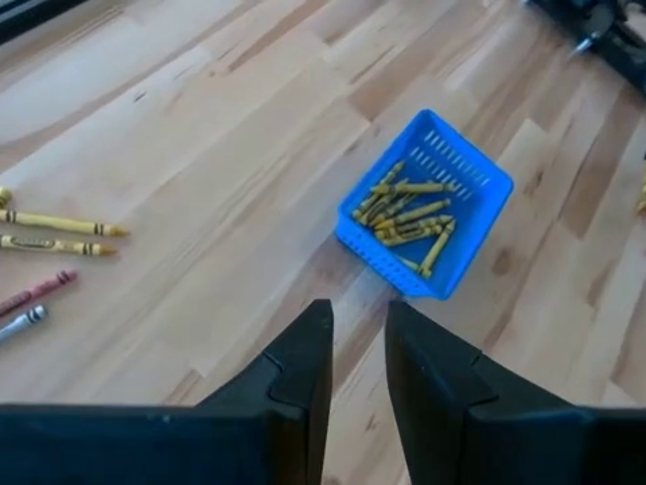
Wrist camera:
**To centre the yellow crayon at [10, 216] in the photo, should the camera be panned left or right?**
left

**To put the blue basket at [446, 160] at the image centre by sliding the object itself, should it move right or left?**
left

